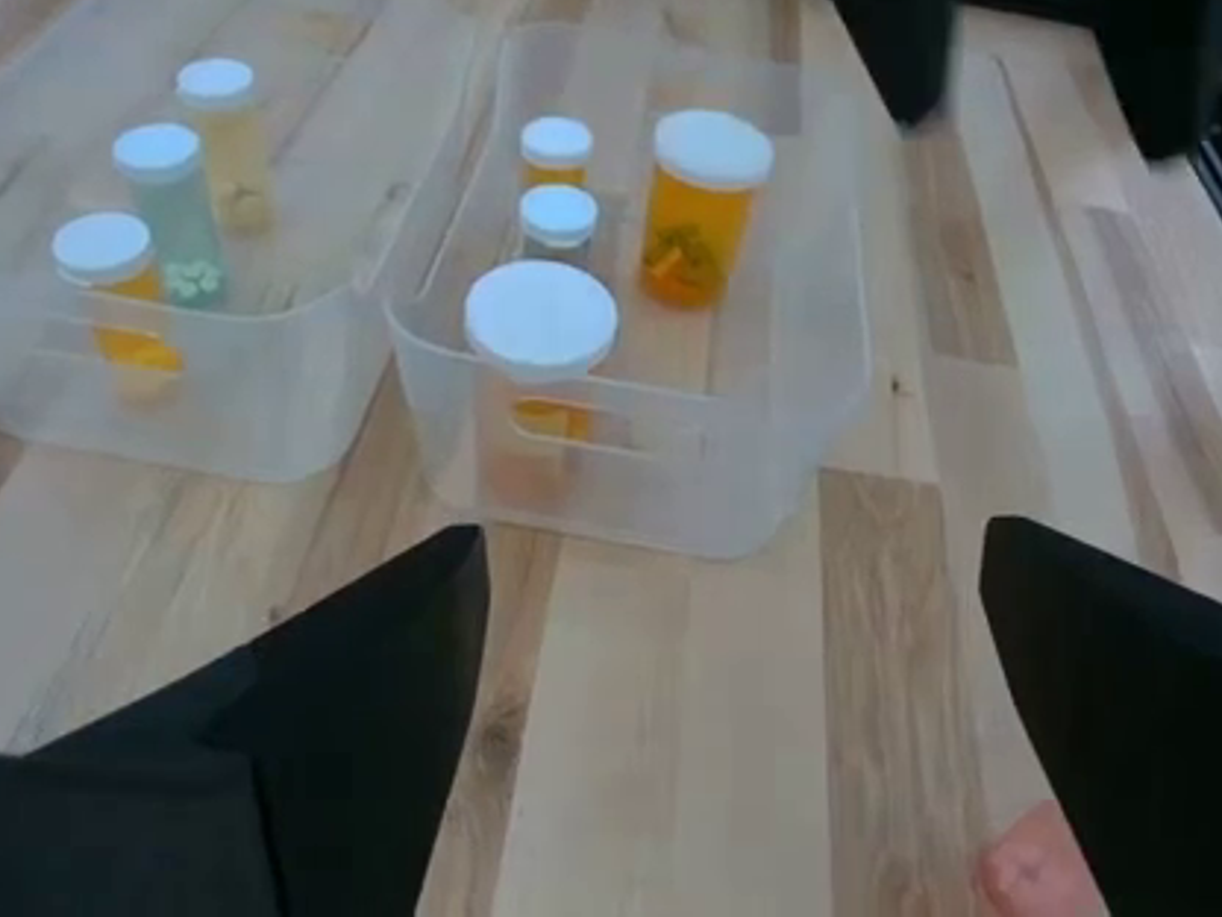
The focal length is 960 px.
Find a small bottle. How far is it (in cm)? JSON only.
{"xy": [218, 98], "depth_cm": 34.3}
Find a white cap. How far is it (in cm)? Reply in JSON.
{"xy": [539, 310], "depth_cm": 28.0}
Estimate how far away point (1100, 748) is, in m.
0.083
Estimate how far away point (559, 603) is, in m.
0.296
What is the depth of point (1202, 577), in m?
0.339
